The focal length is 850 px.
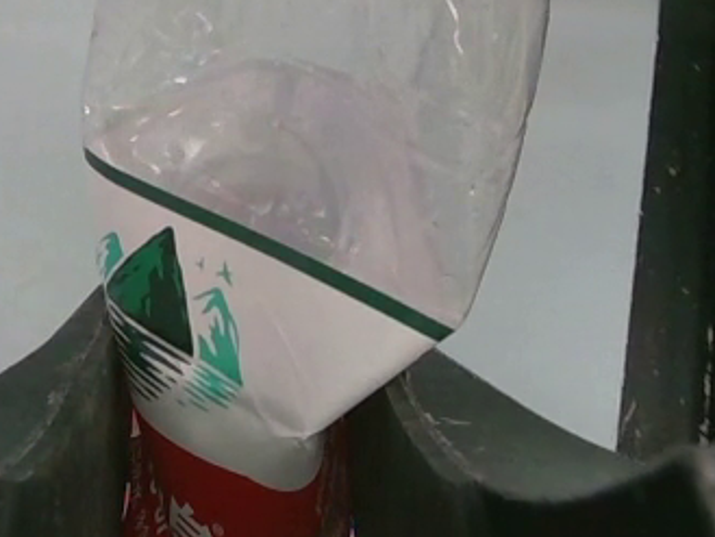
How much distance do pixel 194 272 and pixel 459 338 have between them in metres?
0.224

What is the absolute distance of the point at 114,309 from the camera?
111 millimetres

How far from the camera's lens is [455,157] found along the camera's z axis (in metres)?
0.101

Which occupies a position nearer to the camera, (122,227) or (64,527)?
(64,527)

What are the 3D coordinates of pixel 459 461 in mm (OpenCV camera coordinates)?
(8, 16, 75)

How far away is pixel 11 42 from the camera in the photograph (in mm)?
398

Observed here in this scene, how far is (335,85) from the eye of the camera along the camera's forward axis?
0.330 feet

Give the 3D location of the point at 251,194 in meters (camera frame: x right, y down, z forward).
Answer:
(-0.013, -0.009, 0.103)

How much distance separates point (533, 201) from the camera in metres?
0.345

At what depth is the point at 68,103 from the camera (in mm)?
378

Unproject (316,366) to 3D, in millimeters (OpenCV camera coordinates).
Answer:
(-5, 11, 100)

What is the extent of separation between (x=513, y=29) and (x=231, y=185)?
39 millimetres

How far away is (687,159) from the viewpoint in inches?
13.95

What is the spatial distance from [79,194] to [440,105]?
0.938 feet

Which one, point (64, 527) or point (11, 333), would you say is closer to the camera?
point (64, 527)

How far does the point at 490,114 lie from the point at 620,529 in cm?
6.5

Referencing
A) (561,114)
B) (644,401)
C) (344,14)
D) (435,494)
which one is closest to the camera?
(435,494)

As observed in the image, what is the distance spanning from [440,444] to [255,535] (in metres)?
0.042

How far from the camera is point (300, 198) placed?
0.101 m

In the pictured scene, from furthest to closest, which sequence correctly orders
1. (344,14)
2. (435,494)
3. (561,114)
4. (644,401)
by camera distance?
(561,114) > (644,401) > (344,14) > (435,494)

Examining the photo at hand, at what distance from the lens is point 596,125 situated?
36.2 centimetres

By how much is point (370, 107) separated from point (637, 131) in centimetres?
28.5

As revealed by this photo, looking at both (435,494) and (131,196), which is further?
(131,196)
